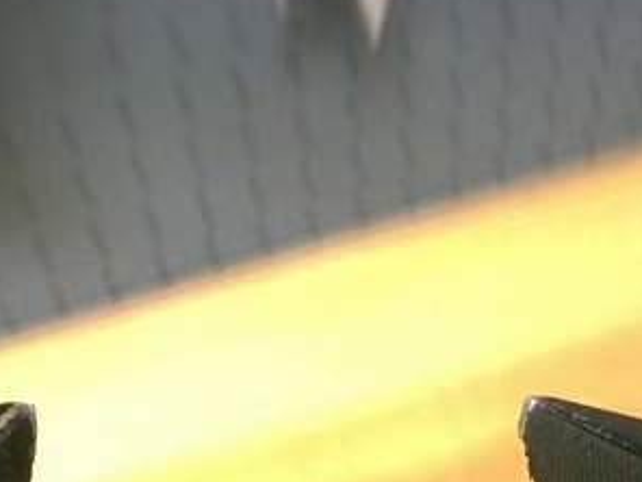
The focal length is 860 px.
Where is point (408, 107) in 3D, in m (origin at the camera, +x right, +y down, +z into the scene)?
(0.037, -0.058, 0.394)

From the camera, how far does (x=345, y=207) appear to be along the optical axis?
406 mm

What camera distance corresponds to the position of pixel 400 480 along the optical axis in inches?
11.56

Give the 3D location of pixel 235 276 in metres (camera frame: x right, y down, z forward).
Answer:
(-0.041, 0.017, 0.400)

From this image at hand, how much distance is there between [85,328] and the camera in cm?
38.0

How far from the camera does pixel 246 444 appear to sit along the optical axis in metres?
0.312

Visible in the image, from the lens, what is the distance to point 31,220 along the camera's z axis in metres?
0.350

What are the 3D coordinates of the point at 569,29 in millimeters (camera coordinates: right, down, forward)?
(107, -92, 407)

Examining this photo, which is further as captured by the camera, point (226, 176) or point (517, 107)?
point (517, 107)

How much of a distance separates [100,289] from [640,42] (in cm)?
27.2

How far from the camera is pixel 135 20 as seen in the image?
1.082 feet

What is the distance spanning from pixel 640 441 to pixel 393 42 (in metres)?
0.308

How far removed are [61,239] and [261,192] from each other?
91mm

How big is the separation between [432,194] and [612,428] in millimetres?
333

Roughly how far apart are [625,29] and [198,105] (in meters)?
0.200

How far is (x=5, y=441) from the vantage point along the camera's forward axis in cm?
8.7

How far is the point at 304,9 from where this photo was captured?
355 mm

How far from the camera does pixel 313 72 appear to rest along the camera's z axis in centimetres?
36.9

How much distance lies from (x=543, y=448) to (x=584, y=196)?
352 mm
